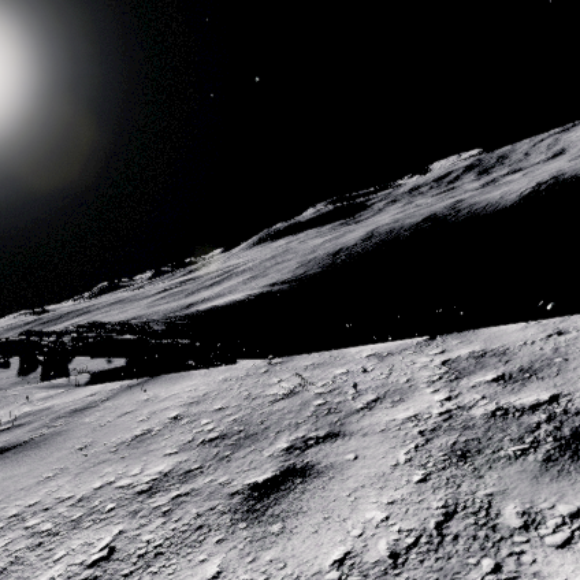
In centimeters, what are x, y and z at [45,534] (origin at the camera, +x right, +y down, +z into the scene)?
(-104, 105, 177)

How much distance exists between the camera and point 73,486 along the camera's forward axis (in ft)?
7.40

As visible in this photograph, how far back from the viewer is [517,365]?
2.41 meters

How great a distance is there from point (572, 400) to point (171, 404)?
8.58ft

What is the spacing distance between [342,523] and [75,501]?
144 cm

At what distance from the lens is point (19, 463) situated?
9.31ft

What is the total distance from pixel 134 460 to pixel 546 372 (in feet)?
7.32

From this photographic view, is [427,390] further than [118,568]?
Yes

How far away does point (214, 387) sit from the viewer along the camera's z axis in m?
3.51

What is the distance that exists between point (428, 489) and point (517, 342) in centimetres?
173

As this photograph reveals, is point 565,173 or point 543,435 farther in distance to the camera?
point 565,173

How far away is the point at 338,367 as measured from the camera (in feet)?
10.6

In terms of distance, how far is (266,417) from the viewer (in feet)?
8.42

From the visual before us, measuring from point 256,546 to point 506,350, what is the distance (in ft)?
6.65

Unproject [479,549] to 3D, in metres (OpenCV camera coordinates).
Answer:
(0.47, 0.66, 1.09)

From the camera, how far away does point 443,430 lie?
72.0 inches

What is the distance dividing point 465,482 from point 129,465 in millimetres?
1777

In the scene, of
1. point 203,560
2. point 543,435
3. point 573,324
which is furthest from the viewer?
point 573,324

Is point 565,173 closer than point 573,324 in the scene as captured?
No

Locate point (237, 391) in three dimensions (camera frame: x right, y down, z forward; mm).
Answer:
(-402, 787, 3235)

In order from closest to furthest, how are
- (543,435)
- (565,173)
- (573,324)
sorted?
1. (543,435)
2. (573,324)
3. (565,173)

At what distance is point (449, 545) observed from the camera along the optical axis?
1.12 meters

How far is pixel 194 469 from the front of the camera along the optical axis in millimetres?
2076
